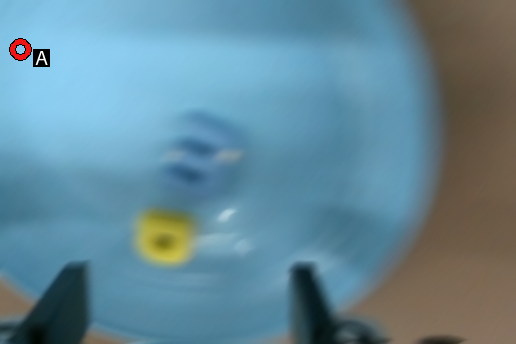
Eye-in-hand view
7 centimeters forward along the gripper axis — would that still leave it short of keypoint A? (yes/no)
No.
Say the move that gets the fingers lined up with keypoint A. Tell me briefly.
Approximately 6.8 centimeters left and 8.2 centimeters up.
